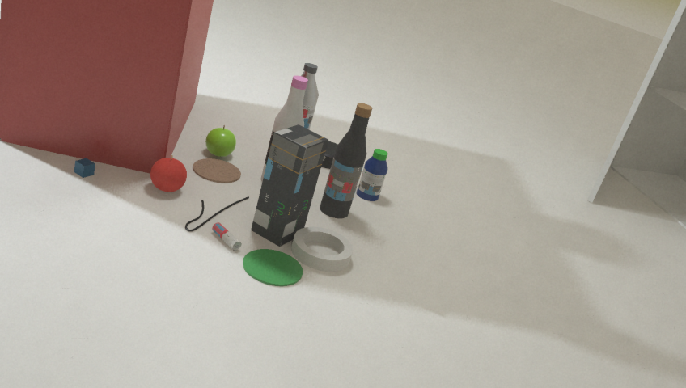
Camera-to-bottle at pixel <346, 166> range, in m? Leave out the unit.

1.37

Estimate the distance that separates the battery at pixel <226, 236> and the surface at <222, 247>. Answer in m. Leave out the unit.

0.02

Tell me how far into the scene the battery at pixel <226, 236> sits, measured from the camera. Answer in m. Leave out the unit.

1.23

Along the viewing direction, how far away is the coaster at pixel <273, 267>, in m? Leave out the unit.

1.20

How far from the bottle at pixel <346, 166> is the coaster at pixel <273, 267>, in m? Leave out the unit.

0.28

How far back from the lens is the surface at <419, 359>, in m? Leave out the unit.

1.09

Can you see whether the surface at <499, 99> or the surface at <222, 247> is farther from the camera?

surface at <499, 99>

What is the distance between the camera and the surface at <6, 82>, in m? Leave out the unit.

1.29

